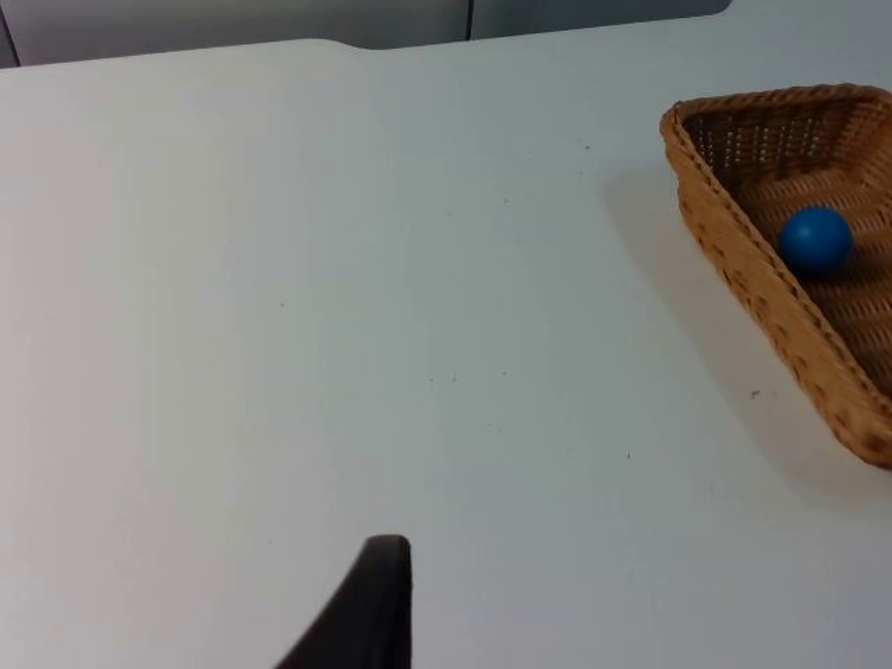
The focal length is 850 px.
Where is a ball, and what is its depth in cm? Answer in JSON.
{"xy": [816, 239], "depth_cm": 54.4}
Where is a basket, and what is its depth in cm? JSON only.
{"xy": [746, 279], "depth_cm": 52.9}
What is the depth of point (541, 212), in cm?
61.6
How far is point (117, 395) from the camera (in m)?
0.477
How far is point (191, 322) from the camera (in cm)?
51.8
